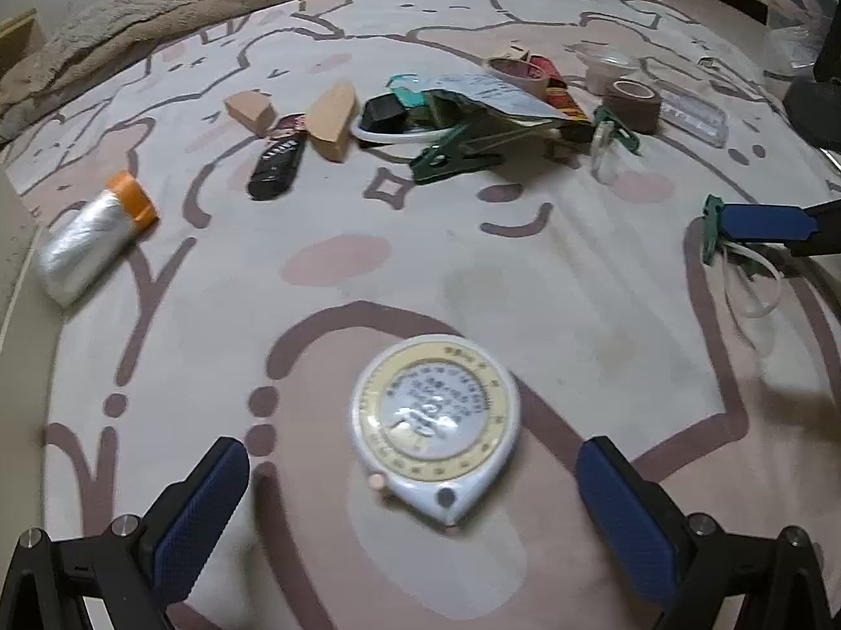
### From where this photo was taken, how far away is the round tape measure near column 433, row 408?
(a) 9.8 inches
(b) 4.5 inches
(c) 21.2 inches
b

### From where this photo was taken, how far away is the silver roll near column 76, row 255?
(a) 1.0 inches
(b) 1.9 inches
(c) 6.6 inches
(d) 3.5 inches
c

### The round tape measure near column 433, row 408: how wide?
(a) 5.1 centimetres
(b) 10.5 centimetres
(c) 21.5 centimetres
a

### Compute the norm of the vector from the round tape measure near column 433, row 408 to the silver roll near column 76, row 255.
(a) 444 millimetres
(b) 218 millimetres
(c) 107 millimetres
b

